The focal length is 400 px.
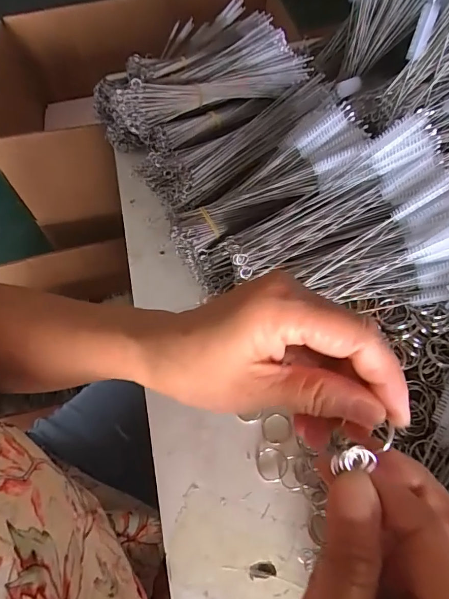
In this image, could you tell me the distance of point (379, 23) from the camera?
1.482 feet

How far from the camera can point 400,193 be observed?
33.5 centimetres

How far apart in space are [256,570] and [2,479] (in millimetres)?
190

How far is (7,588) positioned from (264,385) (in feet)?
0.43

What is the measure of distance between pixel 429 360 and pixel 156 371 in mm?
221

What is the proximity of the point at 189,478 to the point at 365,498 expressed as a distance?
20.4 cm

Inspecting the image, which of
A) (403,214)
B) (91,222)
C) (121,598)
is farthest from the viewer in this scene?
(91,222)

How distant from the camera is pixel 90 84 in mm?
986

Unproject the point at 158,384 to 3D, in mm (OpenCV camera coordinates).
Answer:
(-32, 41, 195)

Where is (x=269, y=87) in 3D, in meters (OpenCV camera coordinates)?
(0.052, -0.242, 0.454)

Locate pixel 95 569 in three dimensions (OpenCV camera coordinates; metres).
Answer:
(-0.071, 0.148, 0.221)

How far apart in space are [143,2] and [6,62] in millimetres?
361

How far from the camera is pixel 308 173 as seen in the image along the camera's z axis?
0.36 meters

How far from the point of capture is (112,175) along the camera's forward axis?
2.349ft

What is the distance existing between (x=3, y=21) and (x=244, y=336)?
102.4cm

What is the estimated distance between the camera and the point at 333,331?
16.1cm

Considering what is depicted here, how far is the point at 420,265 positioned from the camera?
1.057ft

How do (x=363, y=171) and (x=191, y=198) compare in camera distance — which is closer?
(x=363, y=171)

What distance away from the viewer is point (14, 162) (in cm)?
69.1

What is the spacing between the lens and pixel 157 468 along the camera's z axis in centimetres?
32.6

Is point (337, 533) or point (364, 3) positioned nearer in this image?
point (337, 533)

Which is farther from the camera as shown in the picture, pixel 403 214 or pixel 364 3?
pixel 364 3

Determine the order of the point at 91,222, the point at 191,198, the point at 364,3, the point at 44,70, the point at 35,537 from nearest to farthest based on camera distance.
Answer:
the point at 35,537
the point at 191,198
the point at 364,3
the point at 91,222
the point at 44,70
